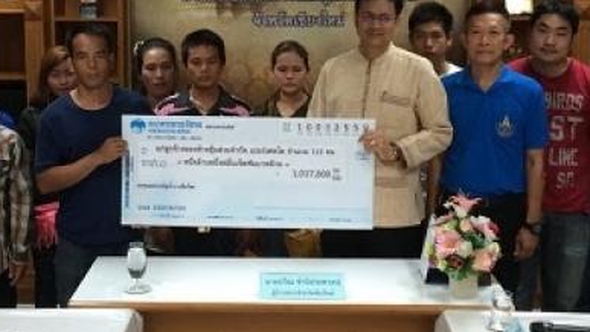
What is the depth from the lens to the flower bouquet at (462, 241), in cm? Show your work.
Opposite edges: (464, 194), (465, 289)
Real span parallel to the image plane ≈ 28.6 cm
Apparent span = √((465 − 464)² + (289 − 194)²) = 95 px
Focal length ≈ 990 px
Depth = focal length × real span / apparent span = 990 × 28.6 / 95 = 298.0 cm
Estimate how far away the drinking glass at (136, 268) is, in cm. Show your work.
Opposite edges: (135, 241), (139, 294)
Real span parallel to the image plane ≈ 16.6 cm
Apparent span = √((139 − 135)² + (294 − 241)²) = 53 px
Depth = focal length × real span / apparent span = 990 × 16.6 / 53 = 310.1 cm
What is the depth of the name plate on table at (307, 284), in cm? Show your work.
Opposite edges: (258, 286), (345, 287)
Real span parallel to the image plane ≈ 28.1 cm
Apparent span = √((345 − 258)² + (287 − 286)²) = 87 px
Depth = focal length × real span / apparent span = 990 × 28.1 / 87 = 319.8 cm
